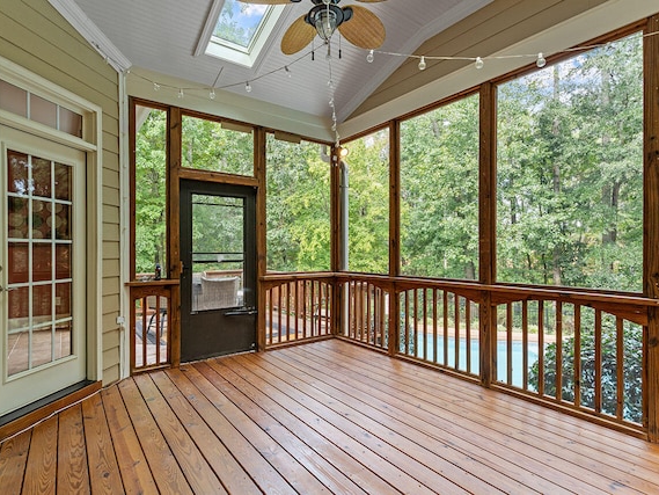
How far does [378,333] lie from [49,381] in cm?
320

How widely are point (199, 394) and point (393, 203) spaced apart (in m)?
2.77

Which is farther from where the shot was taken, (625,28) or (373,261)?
(373,261)

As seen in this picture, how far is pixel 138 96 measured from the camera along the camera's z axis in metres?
3.44

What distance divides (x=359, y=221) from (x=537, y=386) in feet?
9.15

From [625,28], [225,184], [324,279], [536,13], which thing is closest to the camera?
[625,28]

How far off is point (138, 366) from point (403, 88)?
4026mm

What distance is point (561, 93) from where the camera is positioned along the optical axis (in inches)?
110

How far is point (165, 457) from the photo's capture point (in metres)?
2.08

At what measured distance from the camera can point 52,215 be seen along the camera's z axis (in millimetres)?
2769

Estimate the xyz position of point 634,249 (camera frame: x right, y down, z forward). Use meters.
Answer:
(2.05, 0.02, 2.41)

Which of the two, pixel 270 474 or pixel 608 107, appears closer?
pixel 270 474

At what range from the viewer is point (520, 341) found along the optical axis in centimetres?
318

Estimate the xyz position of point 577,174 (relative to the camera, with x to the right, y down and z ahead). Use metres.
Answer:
(1.86, -0.55, 2.69)

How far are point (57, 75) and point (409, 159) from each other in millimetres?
3255

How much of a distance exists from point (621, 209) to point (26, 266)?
4.23 m

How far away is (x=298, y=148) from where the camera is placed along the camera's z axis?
483cm

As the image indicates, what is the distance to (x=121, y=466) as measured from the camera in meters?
1.98

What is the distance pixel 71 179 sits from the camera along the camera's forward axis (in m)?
2.92

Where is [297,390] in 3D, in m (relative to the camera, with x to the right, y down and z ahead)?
(-0.28, 1.24, 3.10)

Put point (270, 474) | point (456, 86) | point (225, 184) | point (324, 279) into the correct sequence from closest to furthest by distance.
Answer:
point (270, 474) → point (456, 86) → point (225, 184) → point (324, 279)

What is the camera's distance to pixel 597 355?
258 cm

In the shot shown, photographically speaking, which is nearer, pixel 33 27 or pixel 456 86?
pixel 33 27
